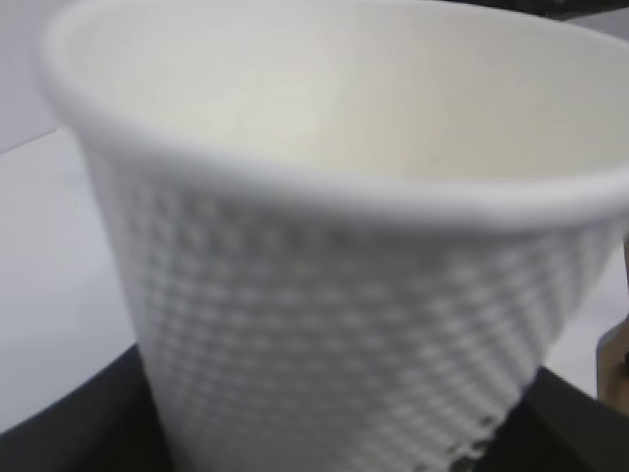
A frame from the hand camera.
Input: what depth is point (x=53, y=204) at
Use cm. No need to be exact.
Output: 44
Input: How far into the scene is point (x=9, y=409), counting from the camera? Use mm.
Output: 276
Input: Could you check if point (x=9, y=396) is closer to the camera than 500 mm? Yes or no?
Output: yes
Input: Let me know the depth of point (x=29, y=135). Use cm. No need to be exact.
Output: 54
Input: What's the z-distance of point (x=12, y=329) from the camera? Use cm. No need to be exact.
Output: 32
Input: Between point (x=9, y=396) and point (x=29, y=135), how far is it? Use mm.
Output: 359
